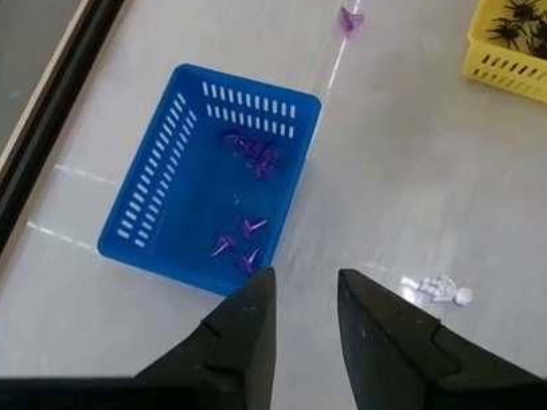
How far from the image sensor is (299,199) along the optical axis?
350mm

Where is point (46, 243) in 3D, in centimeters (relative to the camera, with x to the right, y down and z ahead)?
(-18.5, 3.2, 35.0)

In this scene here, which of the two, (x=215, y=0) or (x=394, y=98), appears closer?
(x=394, y=98)

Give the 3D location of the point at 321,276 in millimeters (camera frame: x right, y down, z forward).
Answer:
(37, 54, 331)

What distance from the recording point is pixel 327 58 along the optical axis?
1.276ft

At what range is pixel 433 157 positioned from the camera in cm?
35.5

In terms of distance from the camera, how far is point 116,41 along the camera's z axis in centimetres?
40.7

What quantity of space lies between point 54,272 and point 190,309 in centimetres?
11.5

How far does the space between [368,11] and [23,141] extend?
1.073 feet

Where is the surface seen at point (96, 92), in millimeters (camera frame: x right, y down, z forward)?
(-160, -102, 391)

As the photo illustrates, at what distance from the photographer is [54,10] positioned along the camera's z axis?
152.3 centimetres

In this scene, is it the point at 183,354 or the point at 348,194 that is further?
the point at 348,194

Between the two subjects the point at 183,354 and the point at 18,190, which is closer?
the point at 183,354

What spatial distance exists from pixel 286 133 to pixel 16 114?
1352 millimetres

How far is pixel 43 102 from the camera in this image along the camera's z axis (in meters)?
0.38

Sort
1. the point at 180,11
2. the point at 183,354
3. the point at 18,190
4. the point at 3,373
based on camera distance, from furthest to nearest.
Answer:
the point at 180,11 > the point at 18,190 > the point at 3,373 > the point at 183,354

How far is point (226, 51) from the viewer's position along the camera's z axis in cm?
39.7

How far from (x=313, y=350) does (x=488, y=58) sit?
0.847ft

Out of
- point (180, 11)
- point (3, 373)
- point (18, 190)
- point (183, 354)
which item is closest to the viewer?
point (183, 354)

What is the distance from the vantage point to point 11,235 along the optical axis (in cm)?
35.4

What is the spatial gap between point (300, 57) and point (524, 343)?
0.29m

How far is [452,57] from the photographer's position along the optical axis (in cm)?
38.2

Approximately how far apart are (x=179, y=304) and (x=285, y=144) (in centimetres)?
15.3
